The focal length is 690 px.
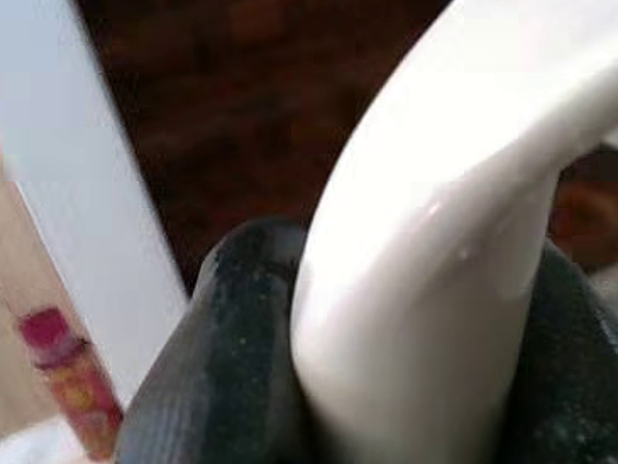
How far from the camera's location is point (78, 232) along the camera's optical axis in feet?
2.919

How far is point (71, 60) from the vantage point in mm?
850

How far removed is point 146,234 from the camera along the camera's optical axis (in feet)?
2.995

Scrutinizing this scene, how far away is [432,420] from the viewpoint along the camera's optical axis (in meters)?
0.061

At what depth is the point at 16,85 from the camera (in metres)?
0.843

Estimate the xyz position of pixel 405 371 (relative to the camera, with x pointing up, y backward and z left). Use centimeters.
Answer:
(-1.2, -5.9, -0.8)

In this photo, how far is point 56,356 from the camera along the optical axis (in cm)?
116.3

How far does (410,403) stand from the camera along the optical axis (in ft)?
0.197

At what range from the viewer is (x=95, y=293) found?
3.008ft

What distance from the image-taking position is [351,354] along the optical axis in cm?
5.9
